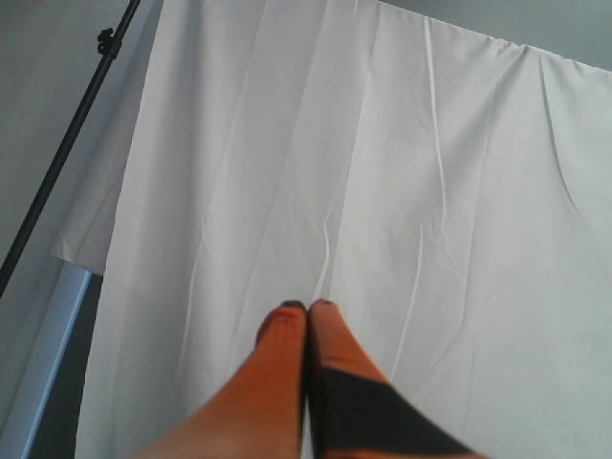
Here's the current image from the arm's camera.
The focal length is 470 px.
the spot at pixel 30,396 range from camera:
777 mm
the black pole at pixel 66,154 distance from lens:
641 mm
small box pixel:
not found
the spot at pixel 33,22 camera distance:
830 mm
